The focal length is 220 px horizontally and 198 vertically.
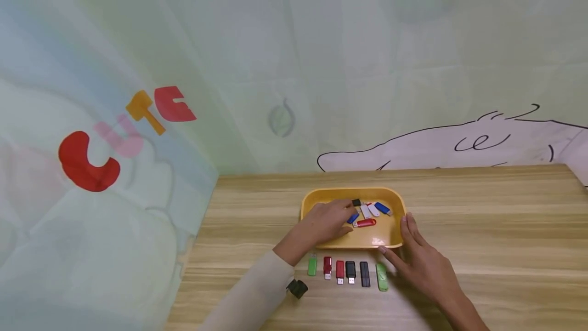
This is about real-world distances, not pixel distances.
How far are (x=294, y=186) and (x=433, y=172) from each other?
0.40 meters

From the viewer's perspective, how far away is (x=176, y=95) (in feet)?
1.55

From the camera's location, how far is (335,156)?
2.073ft

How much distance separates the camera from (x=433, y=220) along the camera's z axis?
1.825 ft

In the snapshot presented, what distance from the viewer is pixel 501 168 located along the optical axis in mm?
631

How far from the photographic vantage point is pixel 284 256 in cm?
40.2

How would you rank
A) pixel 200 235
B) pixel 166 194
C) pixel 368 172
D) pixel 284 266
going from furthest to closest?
1. pixel 368 172
2. pixel 200 235
3. pixel 166 194
4. pixel 284 266

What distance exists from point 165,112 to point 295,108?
28.6 centimetres

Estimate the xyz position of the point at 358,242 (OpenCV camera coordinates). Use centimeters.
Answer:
(17.6, 27.1, 71.1)

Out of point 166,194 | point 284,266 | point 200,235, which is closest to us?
point 284,266

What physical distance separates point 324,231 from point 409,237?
180 millimetres

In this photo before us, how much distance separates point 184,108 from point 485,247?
2.480 ft

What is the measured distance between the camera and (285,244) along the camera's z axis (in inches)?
16.46

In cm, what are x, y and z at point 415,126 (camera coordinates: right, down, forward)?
(25.9, -10.1, 51.6)

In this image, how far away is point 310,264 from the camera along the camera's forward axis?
525 mm

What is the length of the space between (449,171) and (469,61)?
0.35 meters

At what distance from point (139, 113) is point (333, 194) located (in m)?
0.47

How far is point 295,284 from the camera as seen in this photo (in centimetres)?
41.2

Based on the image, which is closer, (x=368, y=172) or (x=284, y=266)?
(x=284, y=266)

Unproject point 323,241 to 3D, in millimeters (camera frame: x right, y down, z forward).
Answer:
(40, 164, 438)

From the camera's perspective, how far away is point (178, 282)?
20.60 inches

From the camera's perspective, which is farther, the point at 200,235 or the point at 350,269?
the point at 200,235
